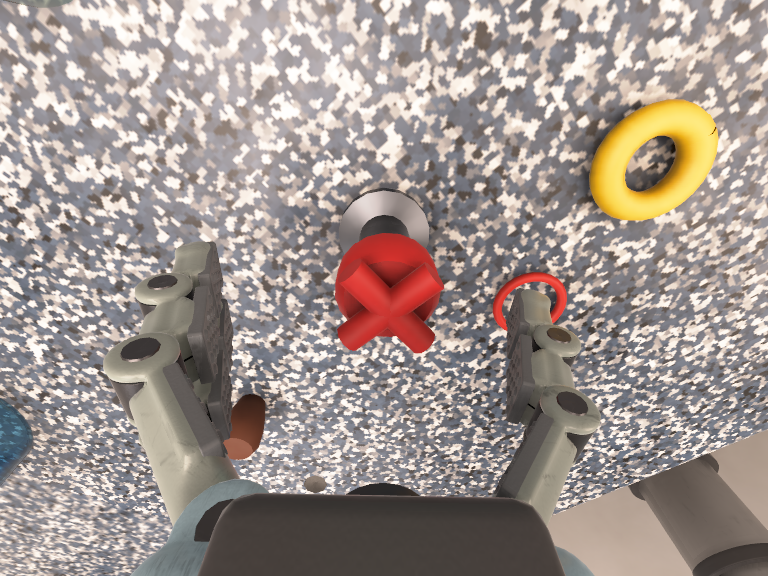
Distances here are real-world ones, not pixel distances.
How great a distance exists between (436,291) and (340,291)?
0.126 ft

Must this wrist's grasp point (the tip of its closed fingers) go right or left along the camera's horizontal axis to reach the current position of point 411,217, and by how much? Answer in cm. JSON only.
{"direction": "right", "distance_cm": 2.0}

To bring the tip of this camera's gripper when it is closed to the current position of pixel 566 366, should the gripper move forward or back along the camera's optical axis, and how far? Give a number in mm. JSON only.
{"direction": "back", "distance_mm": 34}

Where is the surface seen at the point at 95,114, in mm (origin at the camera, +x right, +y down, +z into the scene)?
(-140, -84, 169)

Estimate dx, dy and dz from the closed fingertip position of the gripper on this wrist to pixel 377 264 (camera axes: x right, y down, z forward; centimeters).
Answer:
(0.3, -1.3, -1.6)

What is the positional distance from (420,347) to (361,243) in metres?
0.048

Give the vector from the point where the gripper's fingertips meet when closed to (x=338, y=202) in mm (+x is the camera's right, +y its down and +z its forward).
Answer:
(-20, -52, 48)

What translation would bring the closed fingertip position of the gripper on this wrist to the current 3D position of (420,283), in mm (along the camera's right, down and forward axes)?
(18, -6, -22)

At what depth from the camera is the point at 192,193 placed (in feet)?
0.621

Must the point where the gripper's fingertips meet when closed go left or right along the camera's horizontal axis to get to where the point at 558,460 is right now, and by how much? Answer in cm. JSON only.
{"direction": "right", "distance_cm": 4.7}

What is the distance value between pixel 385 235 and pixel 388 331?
0.040 meters

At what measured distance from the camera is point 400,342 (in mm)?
245

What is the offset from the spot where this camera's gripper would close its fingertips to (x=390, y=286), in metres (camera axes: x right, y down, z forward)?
(0.008, -0.005, -0.011)

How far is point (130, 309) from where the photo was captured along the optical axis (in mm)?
226

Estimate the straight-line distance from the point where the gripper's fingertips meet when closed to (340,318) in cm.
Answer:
9.3

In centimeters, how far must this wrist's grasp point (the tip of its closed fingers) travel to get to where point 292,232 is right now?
8.3

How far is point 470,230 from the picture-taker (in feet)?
0.669

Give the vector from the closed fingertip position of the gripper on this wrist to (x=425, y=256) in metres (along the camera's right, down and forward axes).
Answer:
(0.022, -0.017, -0.008)

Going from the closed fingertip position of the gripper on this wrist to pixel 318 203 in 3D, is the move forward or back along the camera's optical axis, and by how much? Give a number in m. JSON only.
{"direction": "forward", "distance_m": 0.048}

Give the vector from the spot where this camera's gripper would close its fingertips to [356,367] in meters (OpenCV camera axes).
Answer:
(-0.015, 0.054, 0.110)
